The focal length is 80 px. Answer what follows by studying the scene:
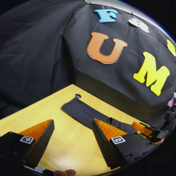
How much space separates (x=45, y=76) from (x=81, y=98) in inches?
17.59

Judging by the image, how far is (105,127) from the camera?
0.365ft

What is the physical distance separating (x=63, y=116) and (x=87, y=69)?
0.483 metres

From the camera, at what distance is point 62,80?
0.832 m

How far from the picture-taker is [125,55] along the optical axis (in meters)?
0.547

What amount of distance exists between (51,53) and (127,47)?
2.296 ft

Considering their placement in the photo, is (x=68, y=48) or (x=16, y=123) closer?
(x=16, y=123)

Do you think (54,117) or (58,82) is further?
(58,82)

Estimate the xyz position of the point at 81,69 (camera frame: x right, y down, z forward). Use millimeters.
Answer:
(-51, -186, 693)

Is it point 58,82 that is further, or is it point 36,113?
point 58,82

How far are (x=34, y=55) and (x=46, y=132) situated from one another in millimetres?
709

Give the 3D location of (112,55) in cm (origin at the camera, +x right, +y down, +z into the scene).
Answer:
(21.7, -31.0, 58.6)

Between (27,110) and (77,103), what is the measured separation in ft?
1.118

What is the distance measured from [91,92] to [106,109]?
0.240m

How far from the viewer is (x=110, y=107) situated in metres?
0.719

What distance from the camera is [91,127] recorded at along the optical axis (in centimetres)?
38.7

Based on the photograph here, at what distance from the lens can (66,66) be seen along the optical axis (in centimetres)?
74.4

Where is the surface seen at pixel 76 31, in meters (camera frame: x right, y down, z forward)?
(-0.075, -0.623, 0.561)

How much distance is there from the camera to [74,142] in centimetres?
26.9

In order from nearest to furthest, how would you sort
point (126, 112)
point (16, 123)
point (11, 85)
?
1. point (16, 123)
2. point (11, 85)
3. point (126, 112)

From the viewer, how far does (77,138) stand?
298mm

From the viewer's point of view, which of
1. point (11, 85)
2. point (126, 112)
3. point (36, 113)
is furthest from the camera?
point (126, 112)

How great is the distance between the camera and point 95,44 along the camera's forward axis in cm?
60.0
